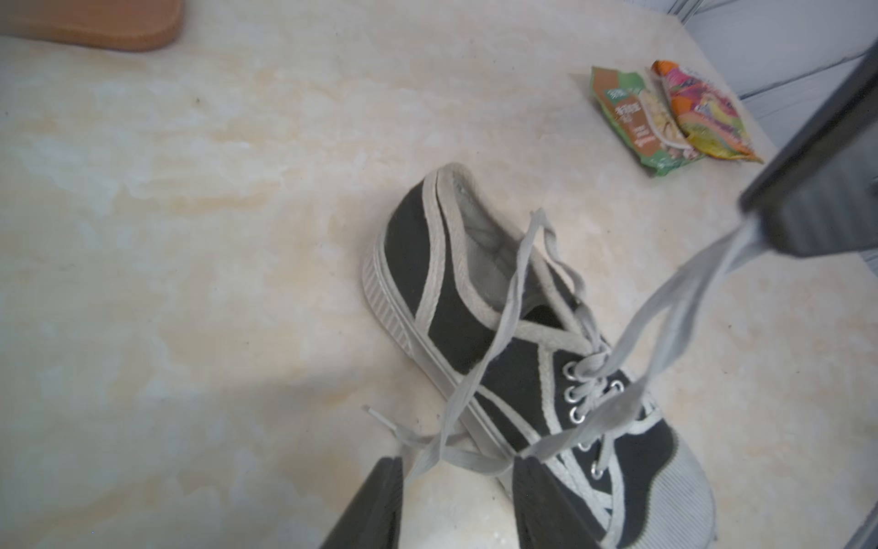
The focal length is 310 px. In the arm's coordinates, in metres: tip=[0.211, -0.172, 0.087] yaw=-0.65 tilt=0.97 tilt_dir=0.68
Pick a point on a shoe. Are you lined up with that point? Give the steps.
Shoe: pixel (498, 332)
Going straight down, the gripper lands at: (401, 460)
Offset right in the picture ≈ 0.024 m
Offset up in the picture ≈ 0.045 m
Picture right, in the arm's axes = (cos(yaw), sin(yaw)) = (cos(-0.65), sin(-0.65)) = (0.796, -0.605)
Picture up, in the arm's axes = (-sin(yaw), cos(yaw)) = (0.605, 0.796)
Move = offset right · picture right + offset up · picture up = 0.024 · (0.796, -0.605) + 0.045 · (0.605, 0.796) = (0.046, 0.021) m
Goal = tip + move = (0.211, -0.172) + (0.046, 0.021) = (0.257, -0.151) m
Length of the move = √(0.046² + 0.021²) = 0.051 m
Lined up (within 0.02 m)? 0.051 ≥ 0.02, so no
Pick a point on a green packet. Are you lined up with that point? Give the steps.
Green packet: pixel (635, 111)
Going straight down, the gripper lands at: (401, 460)
Offset right in the picture ≈ 0.250 m
Offset up in the picture ≈ 0.342 m
Picture right, in the arm's axes = (cos(yaw), sin(yaw)) = (cos(-0.65), sin(-0.65)) = (0.796, -0.605)
Picture up, in the arm's axes = (-sin(yaw), cos(yaw)) = (0.605, 0.796)
Move = offset right · picture right + offset up · picture up = 0.250 · (0.796, -0.605) + 0.342 · (0.605, 0.796) = (0.406, 0.121) m
Goal = tip + move = (0.211, -0.172) + (0.406, 0.121) = (0.617, -0.051) m
Length of the move = √(0.406² + 0.121²) = 0.424 m
Lined up (within 0.02 m)? 0.424 ≥ 0.02, so no
